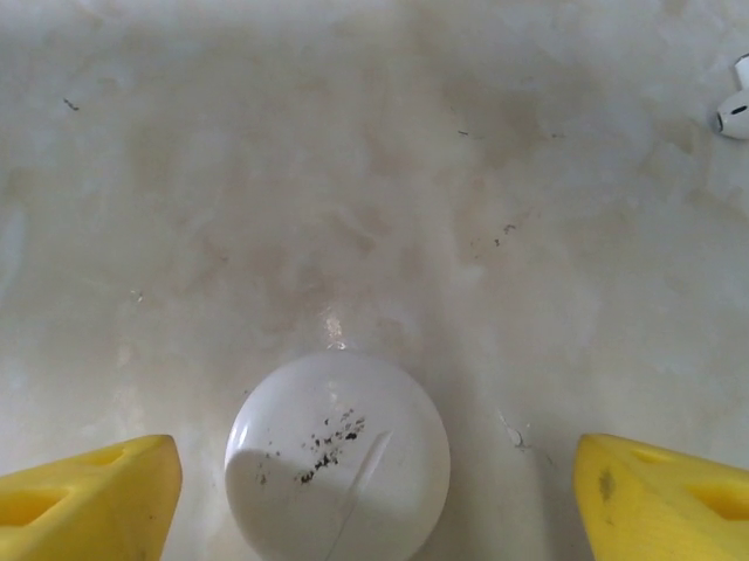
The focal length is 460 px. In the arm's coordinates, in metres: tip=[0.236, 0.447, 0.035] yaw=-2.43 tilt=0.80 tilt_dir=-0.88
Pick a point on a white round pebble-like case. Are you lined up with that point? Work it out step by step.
White round pebble-like case: pixel (336, 456)
Where the gripper would land if lowered straight down: (377, 458)
Error right in the image ≈ -0.009 m
Error up in the image ≈ 0.001 m
Image right, in the arm's axes = (cos(yaw), sin(yaw)) = (cos(-2.43), sin(-2.43)) = (-0.757, -0.653)
Image up, in the arm's axes = (-sin(yaw), cos(yaw)) = (0.653, -0.757)
Move = error right × image right + error up × image up = -0.009 × (-0.757, -0.653) + 0.001 × (0.653, -0.757) = (0.007, 0.005) m
Goal = tip + move = (0.236, 0.447) + (0.007, 0.005) = (0.243, 0.452) m
Distance to move = √(0.007² + 0.005²) = 0.009 m
Lined up (within 0.02 m)? 0.009 < 0.02, so yes
